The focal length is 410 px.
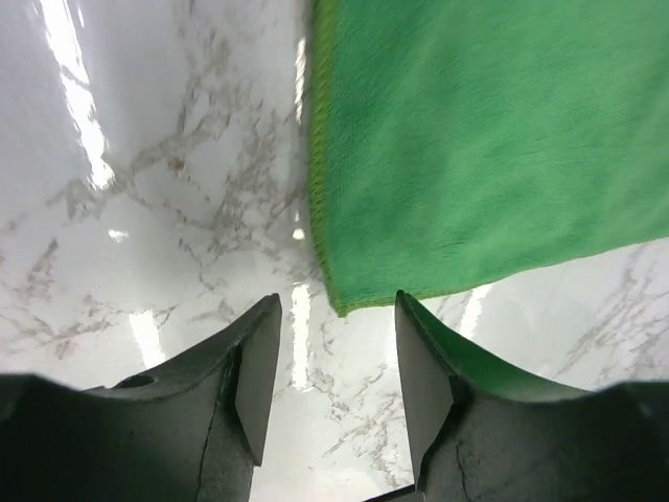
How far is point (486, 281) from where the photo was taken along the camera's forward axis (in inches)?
8.14

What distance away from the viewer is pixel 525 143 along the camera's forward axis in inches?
6.22

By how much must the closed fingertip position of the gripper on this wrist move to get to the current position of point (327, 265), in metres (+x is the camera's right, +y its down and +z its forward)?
(-0.004, -0.013, 0.019)

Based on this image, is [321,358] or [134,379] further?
[321,358]

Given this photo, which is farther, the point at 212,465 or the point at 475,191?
the point at 475,191

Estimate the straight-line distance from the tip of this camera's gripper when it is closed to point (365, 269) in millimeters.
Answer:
29

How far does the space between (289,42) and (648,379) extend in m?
0.466

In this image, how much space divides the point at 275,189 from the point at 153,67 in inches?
2.08

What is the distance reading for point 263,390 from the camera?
0.117m

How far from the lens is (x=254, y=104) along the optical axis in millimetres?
127

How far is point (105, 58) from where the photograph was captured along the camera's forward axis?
0.351 ft

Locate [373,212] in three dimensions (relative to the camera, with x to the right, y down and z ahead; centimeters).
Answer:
(1.3, -1.5, 15.8)

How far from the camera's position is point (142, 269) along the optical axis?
146mm

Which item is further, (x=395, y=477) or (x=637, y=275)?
(x=395, y=477)

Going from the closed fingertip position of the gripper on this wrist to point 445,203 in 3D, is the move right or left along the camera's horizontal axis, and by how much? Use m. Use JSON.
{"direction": "right", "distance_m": 0.044}

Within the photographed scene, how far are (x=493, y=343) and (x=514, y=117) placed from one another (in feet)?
0.511

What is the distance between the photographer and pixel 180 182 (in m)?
0.133

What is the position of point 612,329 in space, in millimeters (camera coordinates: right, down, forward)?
(205, 58, 306)

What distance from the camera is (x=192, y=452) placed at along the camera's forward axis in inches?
2.46

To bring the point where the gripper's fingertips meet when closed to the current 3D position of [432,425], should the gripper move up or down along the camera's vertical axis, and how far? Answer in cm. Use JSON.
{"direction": "down", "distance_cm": 1.9}

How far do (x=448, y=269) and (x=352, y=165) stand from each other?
74mm

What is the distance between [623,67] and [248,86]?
0.463 ft

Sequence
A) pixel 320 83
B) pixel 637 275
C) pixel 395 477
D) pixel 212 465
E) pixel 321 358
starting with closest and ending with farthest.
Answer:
1. pixel 212 465
2. pixel 320 83
3. pixel 321 358
4. pixel 637 275
5. pixel 395 477

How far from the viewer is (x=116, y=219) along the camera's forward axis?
0.435 feet

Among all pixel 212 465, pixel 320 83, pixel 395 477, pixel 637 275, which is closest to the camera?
pixel 212 465

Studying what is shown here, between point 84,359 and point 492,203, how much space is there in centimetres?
17.6

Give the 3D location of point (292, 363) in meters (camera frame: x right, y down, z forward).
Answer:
(-0.024, 0.055, 0.203)
